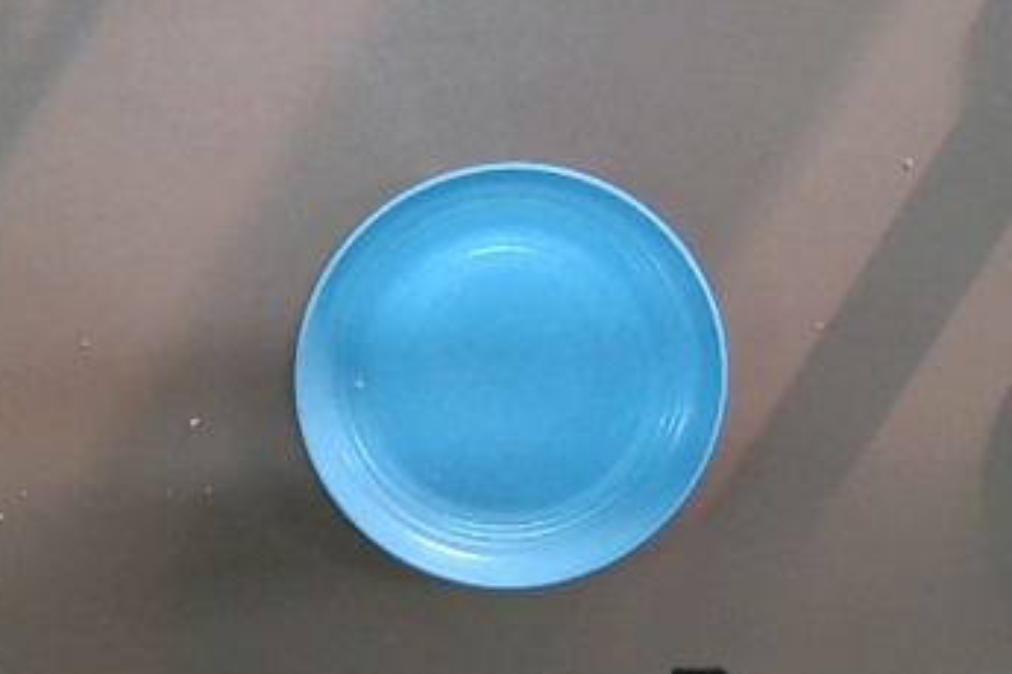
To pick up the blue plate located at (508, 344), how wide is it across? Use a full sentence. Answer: The blue plate located at (508, 344) is approximately 0.197 m in width.
